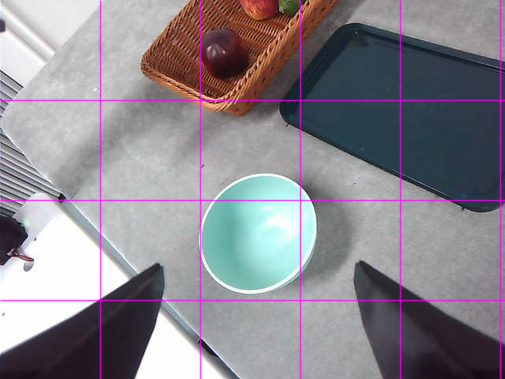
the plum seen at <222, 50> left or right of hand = left
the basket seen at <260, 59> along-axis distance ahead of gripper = 34 cm
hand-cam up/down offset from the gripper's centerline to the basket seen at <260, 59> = up by 6 cm
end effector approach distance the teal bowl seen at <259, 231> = 24 cm
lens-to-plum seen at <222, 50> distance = 46 cm
